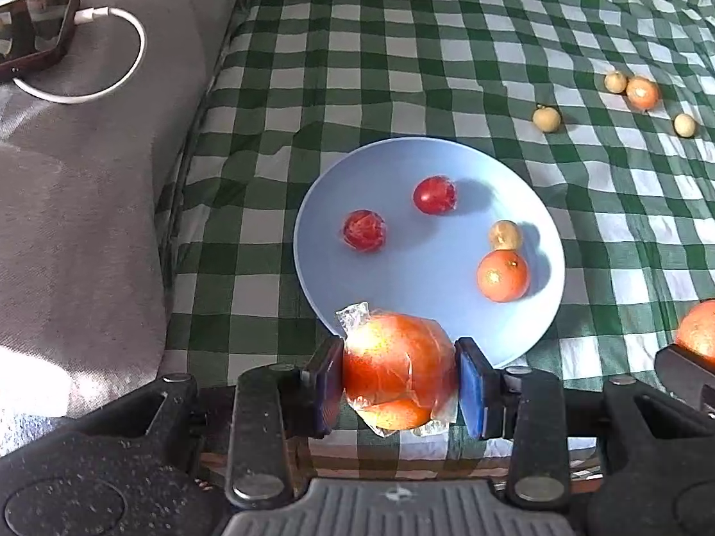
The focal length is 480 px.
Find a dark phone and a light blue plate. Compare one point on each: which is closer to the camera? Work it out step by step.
Dark phone: pixel (11, 40), depth ~ 19.8 cm
Light blue plate: pixel (424, 271), depth ~ 34.5 cm
Compare the depths: 19.8 < 34.5
Closer to the camera: dark phone
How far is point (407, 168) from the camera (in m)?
0.381
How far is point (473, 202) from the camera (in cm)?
37.9
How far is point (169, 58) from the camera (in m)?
0.304
